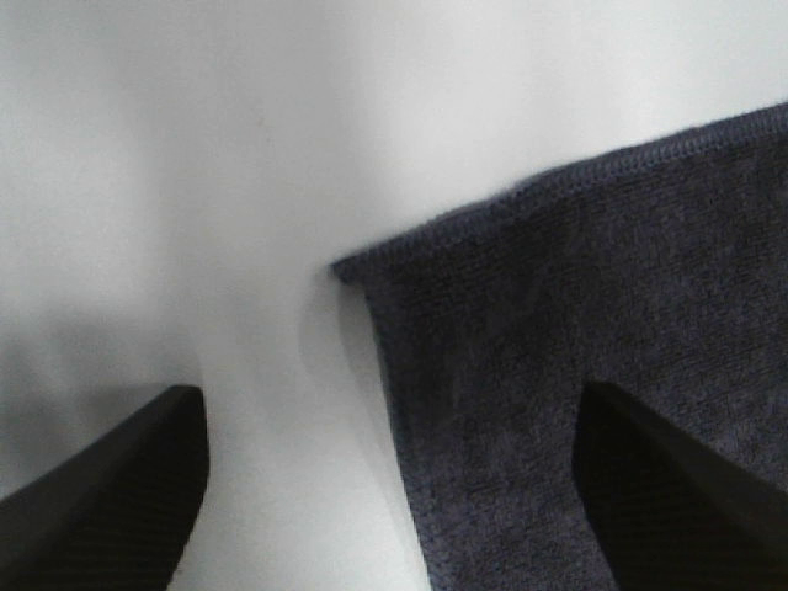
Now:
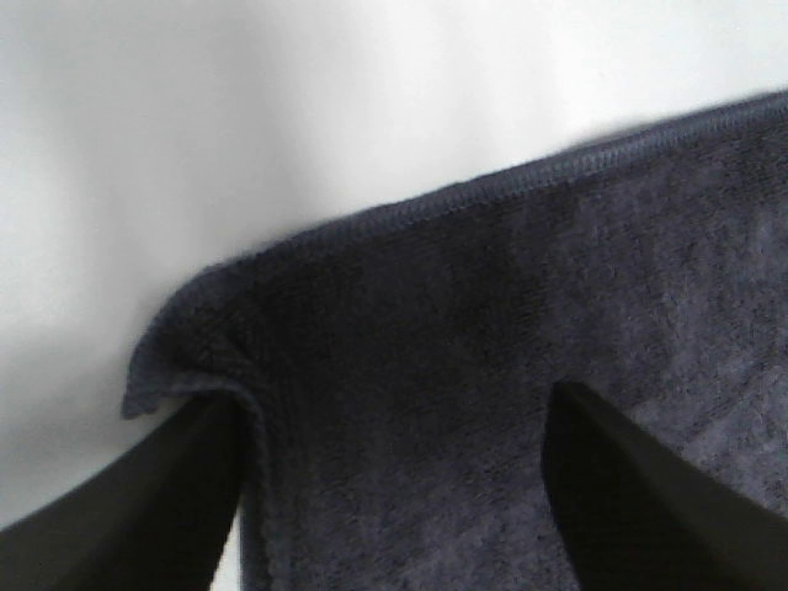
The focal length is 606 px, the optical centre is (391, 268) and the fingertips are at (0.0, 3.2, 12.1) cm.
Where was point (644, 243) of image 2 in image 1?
out of view
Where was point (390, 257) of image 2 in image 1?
[631, 197]
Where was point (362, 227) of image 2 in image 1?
[607, 167]
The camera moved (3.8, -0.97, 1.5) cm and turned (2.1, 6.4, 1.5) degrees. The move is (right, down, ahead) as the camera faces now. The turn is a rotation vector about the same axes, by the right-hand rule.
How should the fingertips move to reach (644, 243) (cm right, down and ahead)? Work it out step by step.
Same point in image 1: out of view, so can't triangulate
Depth by eye ≈ 15.2 cm
Right of the camera = (x − centre x) × depth / focal length = (644 − 391) × 15.2 / 606 = 6.3 cm
Down from the camera = (y − centre y) × depth / focal length = (243 − 268) × 15.2 / 606 = -0.6 cm
From the fingertips = (right, down, depth) − fingertips = (6.3, -0.6, 15.2) − (0.0, 3.2, 12.1) = (6.3, -3.8, 3.1) cm
Is that point where the fingertips would close? no
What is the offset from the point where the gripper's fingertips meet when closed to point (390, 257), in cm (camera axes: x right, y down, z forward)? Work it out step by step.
Same point in image 1: (631, 197)
Lens distortion: small
With the camera's turn undone = (631, 197) rotated by (-2.1, -6.4, -1.5) degrees = (553, 216)
Parallax in x = 553 − 390 = 163 px
Pixels from centre = 553 − 391 = 162 px
Depth = (focal length × move right − pixels from centre × move ahead) / parallax = (606 × 3.8 − 162 × 1.5) / 163 = (2302.8 − 243) / 163 = 2059.8 / 163 = 12.6 cm
Right of the camera = (x − centre x) × depth / focal length = (390 − 391) × 12.6 / 606 = 0.0 cm
Down from the camera = (y − centre y) × depth / focal length = (257 − 268) × 12.6 / 606 = -0.2 cm
From the fingertips = (right, down, depth) − fingertips = (0.0, -0.2, 12.6) − (0.0, 3.2, 12.1) = (0.0, -3.4, 0.5) cm
Is that point where the fingertips would close? no
